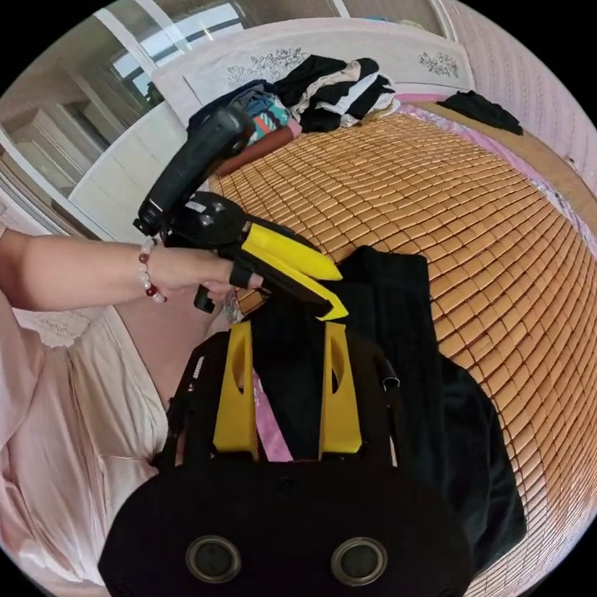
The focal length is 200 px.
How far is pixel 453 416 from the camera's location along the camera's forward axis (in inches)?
7.52

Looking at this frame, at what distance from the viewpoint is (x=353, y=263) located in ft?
1.074

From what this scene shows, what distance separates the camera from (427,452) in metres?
0.174

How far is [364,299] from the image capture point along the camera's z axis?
28.8cm

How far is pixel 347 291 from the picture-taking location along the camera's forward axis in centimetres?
29.9
